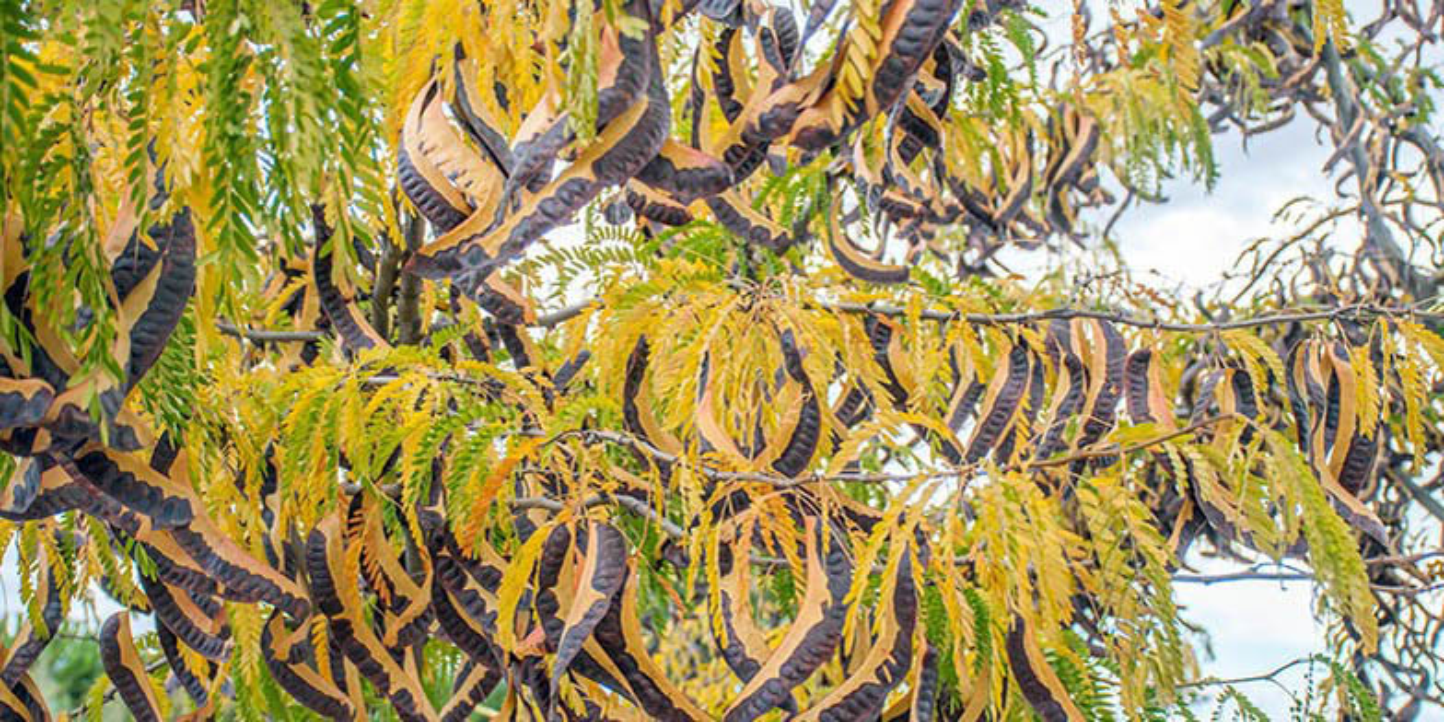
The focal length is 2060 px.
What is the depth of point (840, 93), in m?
1.073
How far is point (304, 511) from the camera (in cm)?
156.5
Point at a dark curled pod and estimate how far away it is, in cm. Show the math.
Position in the image: (562, 190)
Endpoints: (430, 277), (669, 105)
Apparent size = √((669 − 430)² + (277 − 105)²) = 294 px
Physical size ≈ 15.0 cm
Distance from the camera = focal length × physical size ÷ apparent size = 2060 × 15.0 ÷ 294 = 105.1 cm
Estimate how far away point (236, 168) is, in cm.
103.8
